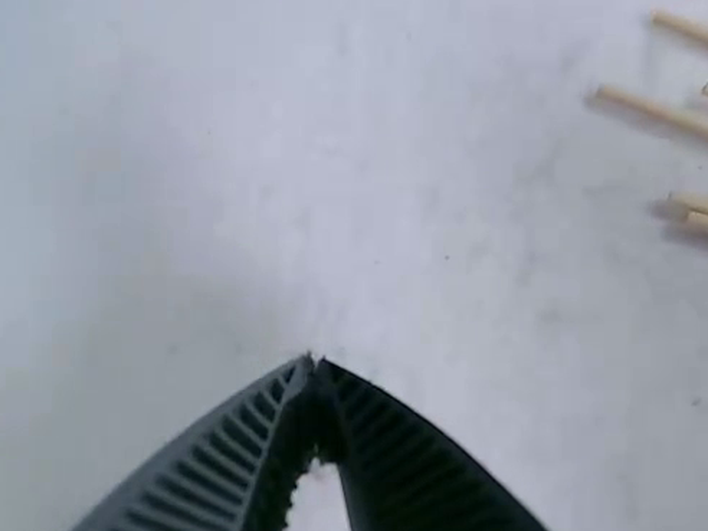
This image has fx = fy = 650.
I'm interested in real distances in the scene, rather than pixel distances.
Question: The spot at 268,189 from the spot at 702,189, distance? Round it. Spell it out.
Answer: eleven centimetres

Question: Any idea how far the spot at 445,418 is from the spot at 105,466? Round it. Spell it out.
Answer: nine centimetres

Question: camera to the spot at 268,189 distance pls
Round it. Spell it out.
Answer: eighteen centimetres

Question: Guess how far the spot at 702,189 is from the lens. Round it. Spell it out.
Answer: seventeen centimetres

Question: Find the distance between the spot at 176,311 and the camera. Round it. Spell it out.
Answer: eighteen centimetres

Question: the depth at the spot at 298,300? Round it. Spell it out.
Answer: eighteen centimetres

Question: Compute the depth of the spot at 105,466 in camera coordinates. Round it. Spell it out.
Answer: eighteen centimetres

